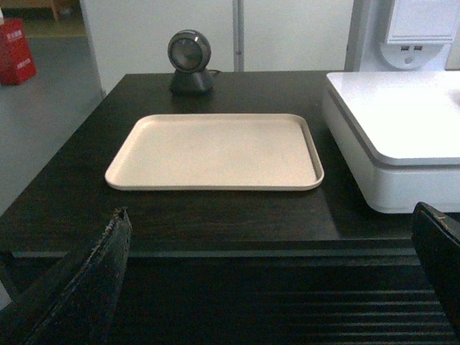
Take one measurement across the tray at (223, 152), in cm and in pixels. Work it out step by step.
Physical size: about 30.3 cm
Opposite edges: (118, 152), (315, 152)
Apparent size = 315 - 118 = 197 px
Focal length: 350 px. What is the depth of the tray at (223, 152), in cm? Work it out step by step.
Depth = focal length * physical size / apparent size = 350 * 30.3 / 197 = 53.8 cm
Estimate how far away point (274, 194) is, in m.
0.456
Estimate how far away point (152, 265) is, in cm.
39.1
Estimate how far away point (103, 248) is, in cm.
8.3
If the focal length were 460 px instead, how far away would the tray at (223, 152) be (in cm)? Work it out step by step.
Depth = focal length * physical size / apparent size = 460 * 30.3 / 197 = 70.8 cm
